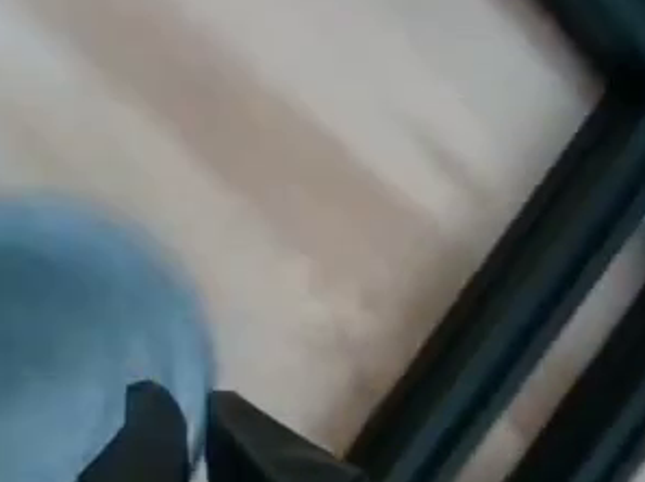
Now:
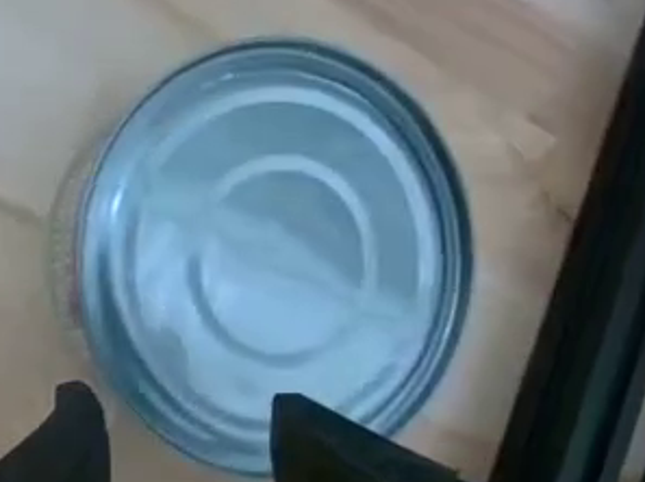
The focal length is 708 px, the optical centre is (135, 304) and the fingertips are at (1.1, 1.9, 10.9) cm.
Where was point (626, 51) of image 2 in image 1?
[482, 254]
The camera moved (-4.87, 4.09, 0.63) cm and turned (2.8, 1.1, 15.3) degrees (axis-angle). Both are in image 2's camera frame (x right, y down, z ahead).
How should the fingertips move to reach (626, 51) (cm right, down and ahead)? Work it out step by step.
Same point in image 1: (482, 254)
Lens distortion: small
Without the rotation = (482, 254) rotated by (-2.8, -1.1, -15.3) degrees = (443, 202)
Parallax in x = 443 - 626 = -183 px
Pixels from centre = 443 - 135 = 308 px
Depth = (focal length * move right - pixels from centre * move ahead) / parallax = (708 * (-4.87) - 308 * 0.63) / (-183) = (-3447.96 - 194.04) / (-183) = -3642 / (-183) = 19.9 cm
Right of the camera ≈ 14.0 cm
Down from the camera ≈ -7.2 cm
Offset = (right, down, depth) - fingertips = (14.0, -7.2, 19.9) - (1.1, 1.9, 10.9) = (12.9, -9.1, 9.0) cm
Is that point where the fingertips would close? no
